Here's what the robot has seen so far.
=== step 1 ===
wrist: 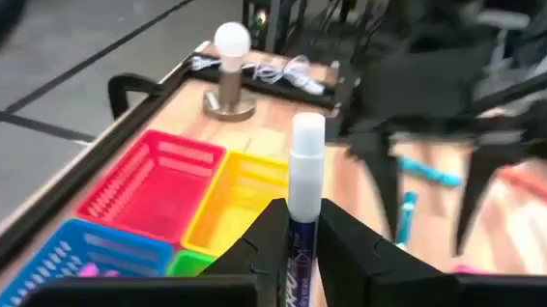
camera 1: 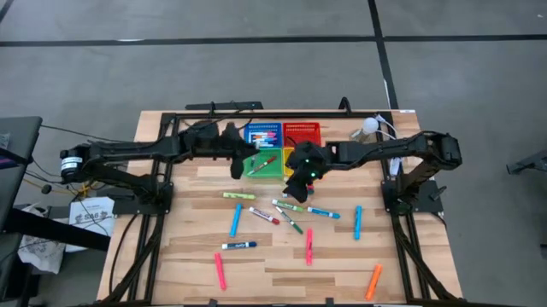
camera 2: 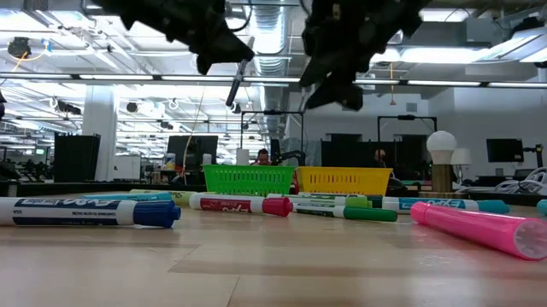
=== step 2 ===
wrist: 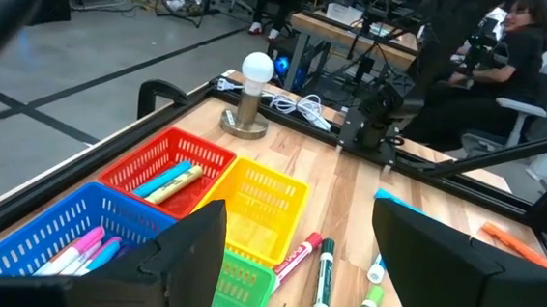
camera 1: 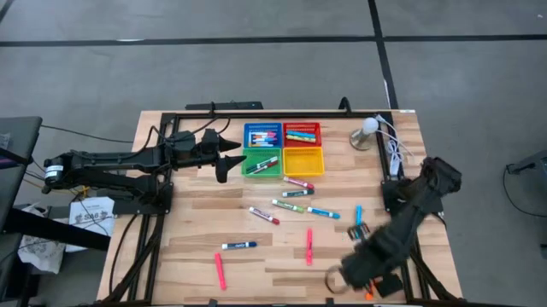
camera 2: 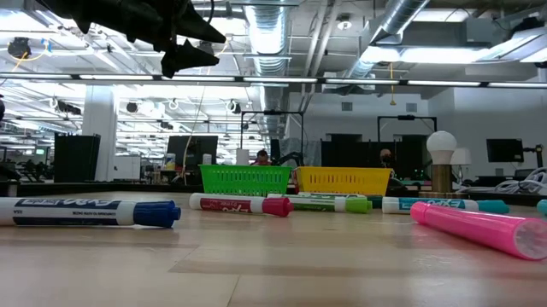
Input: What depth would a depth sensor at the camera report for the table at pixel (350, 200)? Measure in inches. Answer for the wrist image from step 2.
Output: It's about 21.0 inches away.
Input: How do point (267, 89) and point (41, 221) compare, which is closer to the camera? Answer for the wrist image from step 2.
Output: Point (41, 221) is closest.
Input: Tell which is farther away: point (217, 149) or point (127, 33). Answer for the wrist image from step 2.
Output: That would be point (127, 33).
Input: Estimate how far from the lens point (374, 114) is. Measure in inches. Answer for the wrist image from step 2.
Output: Maybe 24.4 inches.
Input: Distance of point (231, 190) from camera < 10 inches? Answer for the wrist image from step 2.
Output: No
